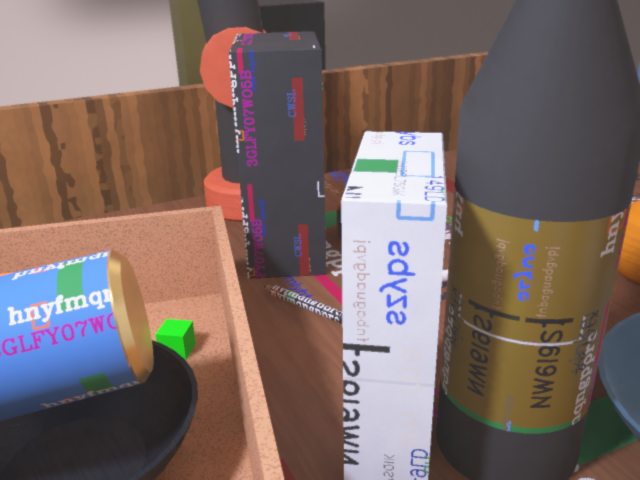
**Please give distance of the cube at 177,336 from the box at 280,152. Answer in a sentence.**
It comes to 159 mm.

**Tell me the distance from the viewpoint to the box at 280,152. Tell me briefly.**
475 mm, roughly.

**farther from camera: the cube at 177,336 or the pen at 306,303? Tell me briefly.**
the pen

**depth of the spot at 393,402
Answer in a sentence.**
It's roughly 272 mm from the lens.

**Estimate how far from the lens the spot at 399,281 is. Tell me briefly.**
Maybe 245 mm.

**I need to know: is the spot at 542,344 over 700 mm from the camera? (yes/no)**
no

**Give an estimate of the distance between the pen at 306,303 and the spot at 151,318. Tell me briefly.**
Looks like 116 mm.

